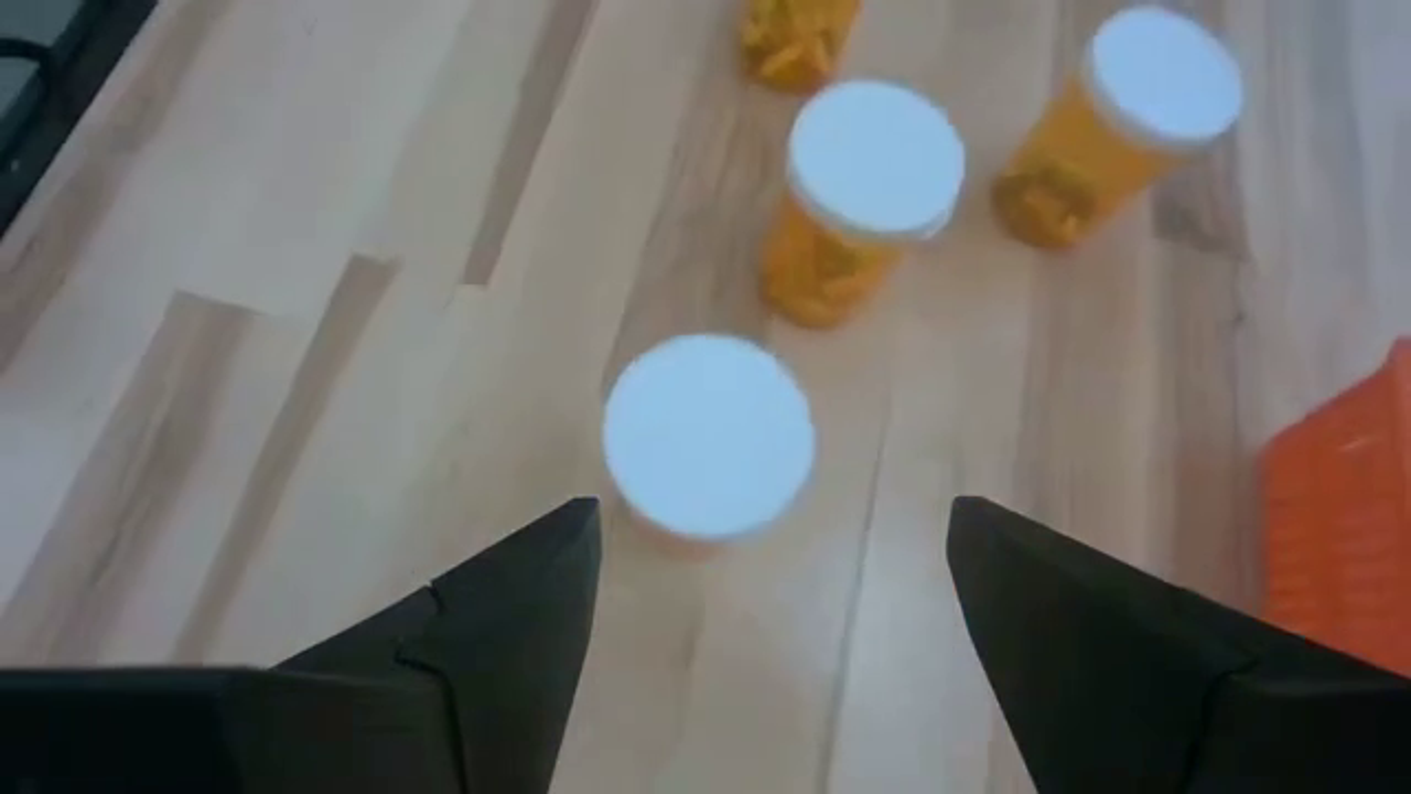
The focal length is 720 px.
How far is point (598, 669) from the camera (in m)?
0.194
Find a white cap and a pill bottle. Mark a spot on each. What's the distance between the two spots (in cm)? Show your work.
White cap: pixel (708, 422), depth ≈ 15.0 cm
Pill bottle: pixel (874, 177), depth ≈ 17.6 cm
Difference in the image plane ≈ 7.2 cm
Depth difference = 17.6 - 15.0 = 2.6 cm
Distance = √(difference in the image plane² + depth difference²) = √(7.2² + 2.6²) = 7.7 cm
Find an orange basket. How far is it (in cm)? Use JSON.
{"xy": [1334, 464], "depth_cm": 20.1}
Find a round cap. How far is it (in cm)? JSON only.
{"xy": [1162, 69], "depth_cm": 19.8}
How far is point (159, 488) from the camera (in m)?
0.195
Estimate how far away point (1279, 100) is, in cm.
29.1
